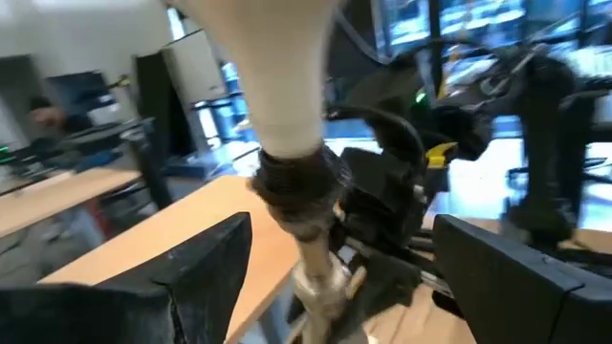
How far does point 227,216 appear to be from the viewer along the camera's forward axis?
41.58 inches

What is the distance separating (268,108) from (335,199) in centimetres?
6.0

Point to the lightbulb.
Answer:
(277, 77)

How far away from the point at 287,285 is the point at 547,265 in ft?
2.211

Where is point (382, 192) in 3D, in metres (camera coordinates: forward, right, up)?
(0.222, 0.052, -0.013)

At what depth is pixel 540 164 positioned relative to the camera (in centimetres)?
51.7

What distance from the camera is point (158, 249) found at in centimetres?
95.4

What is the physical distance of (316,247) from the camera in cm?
18.1

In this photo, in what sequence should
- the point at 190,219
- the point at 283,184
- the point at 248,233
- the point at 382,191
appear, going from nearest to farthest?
the point at 248,233 < the point at 283,184 < the point at 382,191 < the point at 190,219

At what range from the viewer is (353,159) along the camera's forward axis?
0.786 feet

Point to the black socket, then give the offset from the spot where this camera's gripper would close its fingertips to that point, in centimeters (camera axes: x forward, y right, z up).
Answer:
[296, 182], offset (3.9, -1.6, 1.5)

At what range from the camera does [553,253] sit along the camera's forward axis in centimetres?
59.6

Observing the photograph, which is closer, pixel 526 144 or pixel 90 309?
pixel 90 309

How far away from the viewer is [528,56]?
434 mm

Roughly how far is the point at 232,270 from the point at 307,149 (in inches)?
2.65

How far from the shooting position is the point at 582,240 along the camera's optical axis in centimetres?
65.4

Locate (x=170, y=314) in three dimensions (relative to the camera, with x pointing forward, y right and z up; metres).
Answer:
(0.061, -0.027, -0.028)

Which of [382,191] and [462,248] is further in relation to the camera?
[382,191]

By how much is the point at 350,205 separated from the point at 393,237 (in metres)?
0.039
